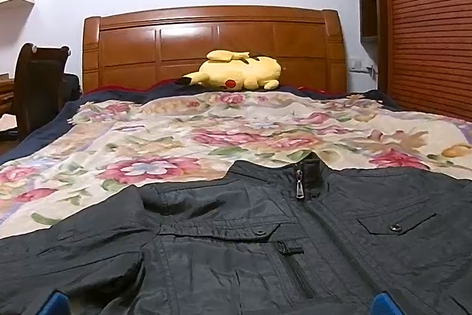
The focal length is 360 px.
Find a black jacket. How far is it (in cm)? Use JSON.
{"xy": [226, 296], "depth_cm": 30.4}
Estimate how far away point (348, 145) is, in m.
0.862
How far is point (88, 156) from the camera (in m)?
0.841
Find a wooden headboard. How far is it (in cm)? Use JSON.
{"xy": [142, 48], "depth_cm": 178.8}
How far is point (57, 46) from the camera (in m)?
1.816
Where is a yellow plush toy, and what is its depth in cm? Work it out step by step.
Pixel: (226, 69)
Endpoints: (199, 68), (279, 74)
Size in pixels = √((279 − 199)² + (74 − 68)²) = 80 px
Actual size ≈ 38.6 cm
Distance from the camera = focal length × actual size ÷ size in pixels = 360 × 38.6 ÷ 80 = 173.7 cm
